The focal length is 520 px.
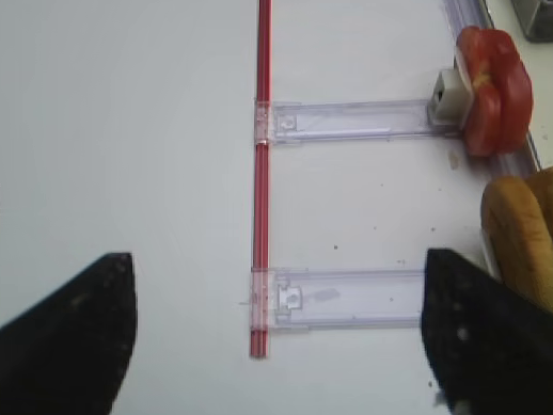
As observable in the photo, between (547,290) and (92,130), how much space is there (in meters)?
0.332

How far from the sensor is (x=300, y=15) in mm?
456

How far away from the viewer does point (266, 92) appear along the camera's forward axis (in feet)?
1.370

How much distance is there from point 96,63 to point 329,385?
32.2 centimetres

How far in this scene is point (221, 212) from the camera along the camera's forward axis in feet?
1.210

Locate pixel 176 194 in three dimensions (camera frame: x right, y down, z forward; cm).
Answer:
(-7.2, -0.9, 37.8)

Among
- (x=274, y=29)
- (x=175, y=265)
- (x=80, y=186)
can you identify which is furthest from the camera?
(x=274, y=29)

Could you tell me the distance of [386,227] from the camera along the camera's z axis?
1.166 ft

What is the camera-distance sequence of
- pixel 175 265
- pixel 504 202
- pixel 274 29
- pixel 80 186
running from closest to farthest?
pixel 504 202, pixel 175 265, pixel 80 186, pixel 274 29

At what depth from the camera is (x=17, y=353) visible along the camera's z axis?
0.077m

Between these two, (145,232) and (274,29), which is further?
(274,29)

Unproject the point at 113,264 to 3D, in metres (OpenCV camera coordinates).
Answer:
(-0.033, 0.012, 0.109)

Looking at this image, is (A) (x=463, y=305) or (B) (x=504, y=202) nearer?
(A) (x=463, y=305)

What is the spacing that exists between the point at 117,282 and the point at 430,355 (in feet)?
0.225

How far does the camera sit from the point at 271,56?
436 millimetres

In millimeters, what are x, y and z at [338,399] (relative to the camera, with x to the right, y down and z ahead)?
(35, 109, 308)

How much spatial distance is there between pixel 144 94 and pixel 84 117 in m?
0.051

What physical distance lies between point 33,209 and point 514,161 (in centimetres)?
34.3

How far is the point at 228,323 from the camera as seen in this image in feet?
1.091

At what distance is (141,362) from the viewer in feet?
1.070

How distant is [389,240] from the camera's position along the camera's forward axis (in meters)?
0.351

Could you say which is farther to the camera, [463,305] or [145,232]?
[145,232]

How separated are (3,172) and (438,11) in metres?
0.380
